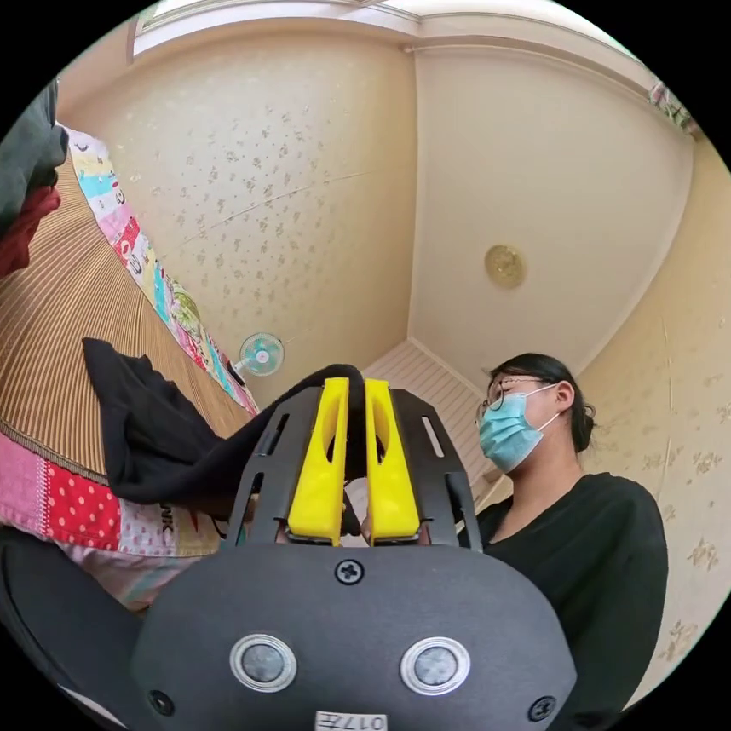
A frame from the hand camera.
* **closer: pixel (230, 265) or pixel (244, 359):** pixel (230, 265)
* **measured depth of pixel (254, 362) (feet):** 8.8
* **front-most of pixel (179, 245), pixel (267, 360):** pixel (179, 245)
